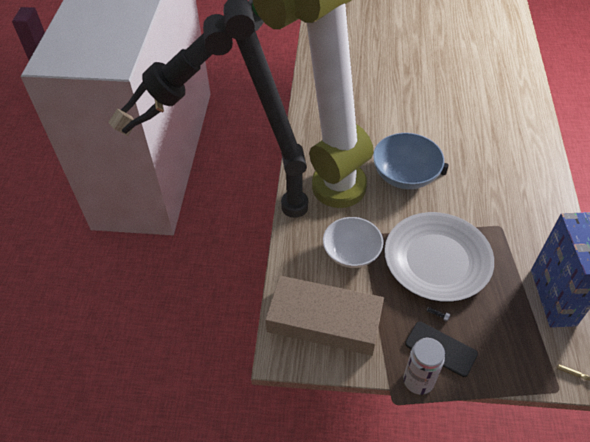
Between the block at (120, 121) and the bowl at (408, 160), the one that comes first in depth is the block.
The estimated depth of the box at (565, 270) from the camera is 4.1 feet.
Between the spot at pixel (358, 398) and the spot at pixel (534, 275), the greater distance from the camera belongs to the spot at pixel (358, 398).
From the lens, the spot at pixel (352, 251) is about 4.8 feet away.
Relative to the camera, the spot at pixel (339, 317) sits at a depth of 4.2 feet.
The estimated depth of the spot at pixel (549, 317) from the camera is 4.4 feet.
